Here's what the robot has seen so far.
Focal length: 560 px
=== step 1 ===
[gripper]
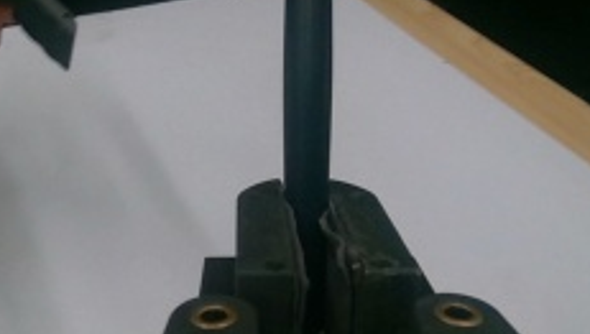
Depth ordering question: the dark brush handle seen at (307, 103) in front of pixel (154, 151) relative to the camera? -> yes
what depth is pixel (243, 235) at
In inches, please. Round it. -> 3
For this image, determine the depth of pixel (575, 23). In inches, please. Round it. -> 60
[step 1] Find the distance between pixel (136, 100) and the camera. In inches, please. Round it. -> 17
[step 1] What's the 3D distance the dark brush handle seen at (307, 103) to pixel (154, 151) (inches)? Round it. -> 12
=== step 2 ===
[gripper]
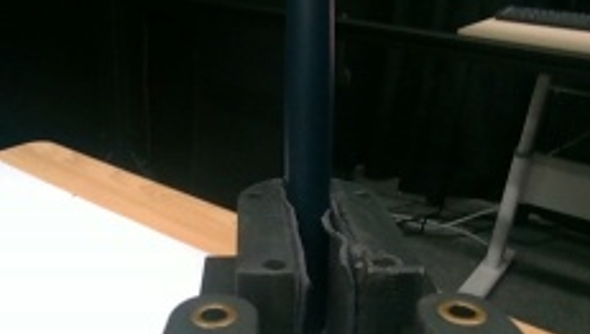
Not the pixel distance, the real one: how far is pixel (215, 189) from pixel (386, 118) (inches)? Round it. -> 30
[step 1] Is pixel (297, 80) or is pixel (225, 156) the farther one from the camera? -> pixel (225, 156)
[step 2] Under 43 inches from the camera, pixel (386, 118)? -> no
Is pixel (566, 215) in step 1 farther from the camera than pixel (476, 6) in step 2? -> no
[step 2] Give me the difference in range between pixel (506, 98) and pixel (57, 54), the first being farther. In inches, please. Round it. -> 20
